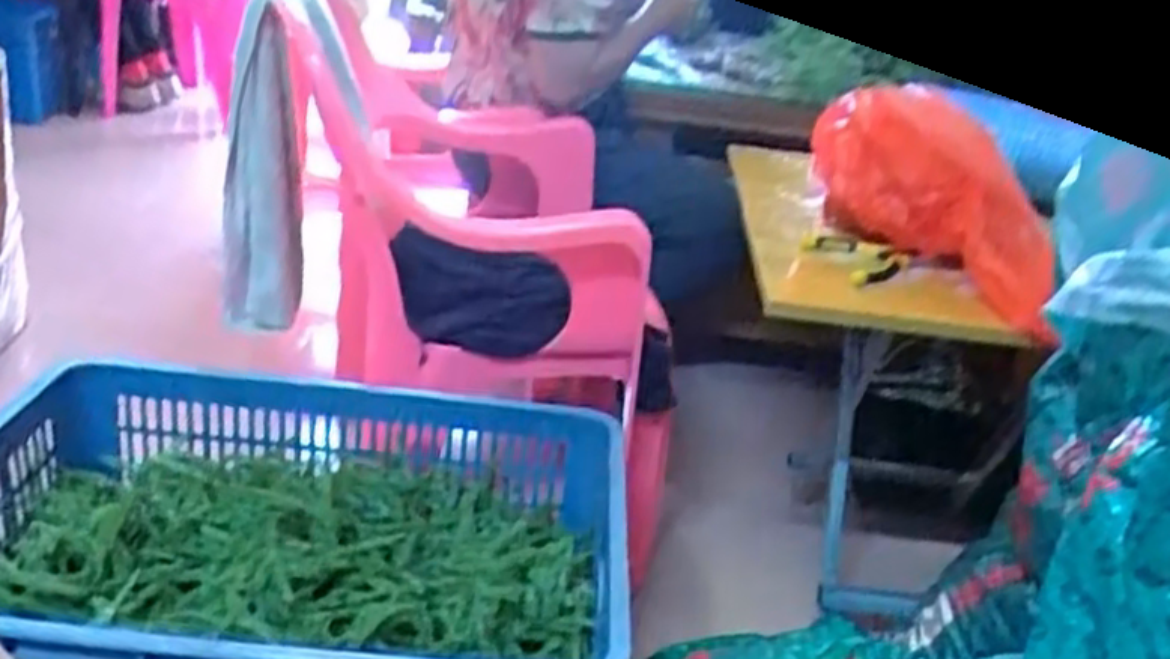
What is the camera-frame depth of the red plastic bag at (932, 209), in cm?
94.3
